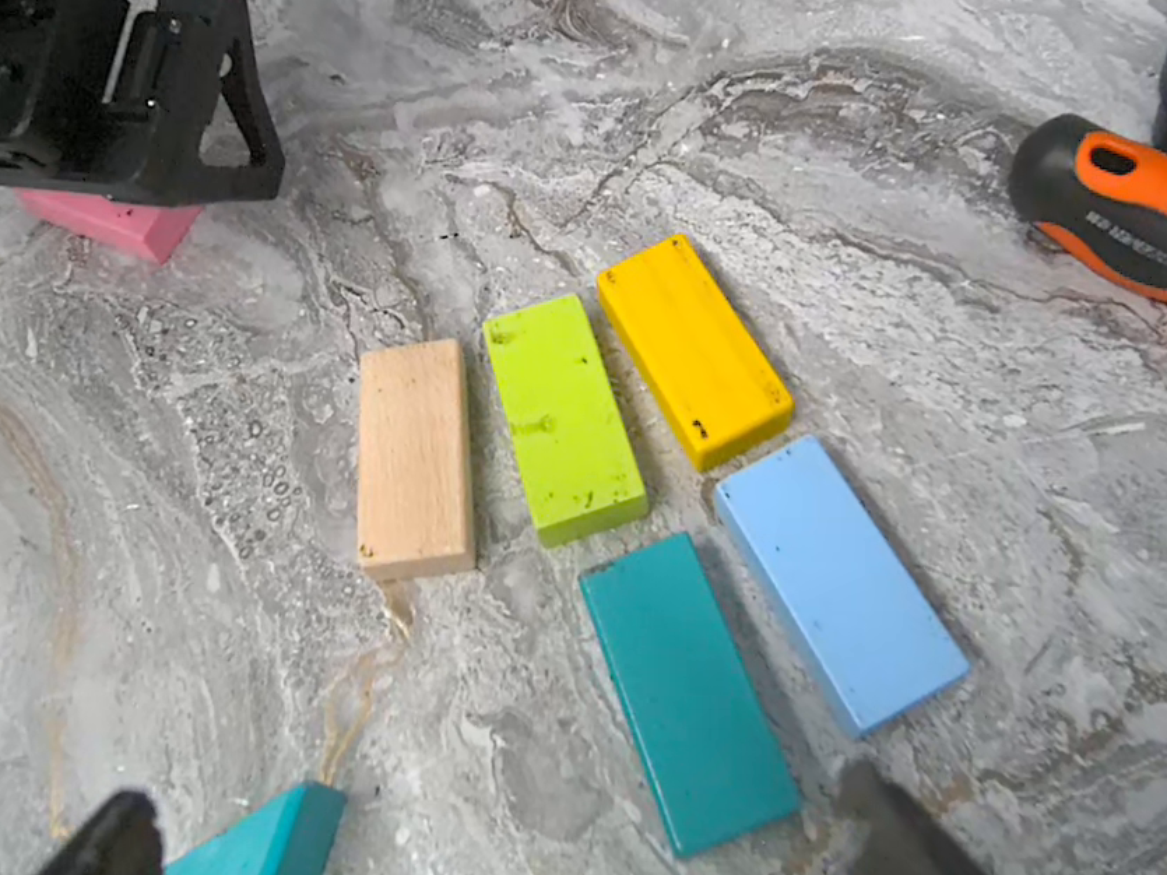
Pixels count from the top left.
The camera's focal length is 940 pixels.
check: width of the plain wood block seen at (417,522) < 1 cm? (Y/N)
N
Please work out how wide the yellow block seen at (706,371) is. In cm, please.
about 3.1 cm
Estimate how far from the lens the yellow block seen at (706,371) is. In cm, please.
about 25.1 cm
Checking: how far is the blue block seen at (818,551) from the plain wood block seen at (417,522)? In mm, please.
about 99 mm
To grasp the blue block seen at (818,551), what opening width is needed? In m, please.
about 0.030 m
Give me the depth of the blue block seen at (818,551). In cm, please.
about 22.3 cm
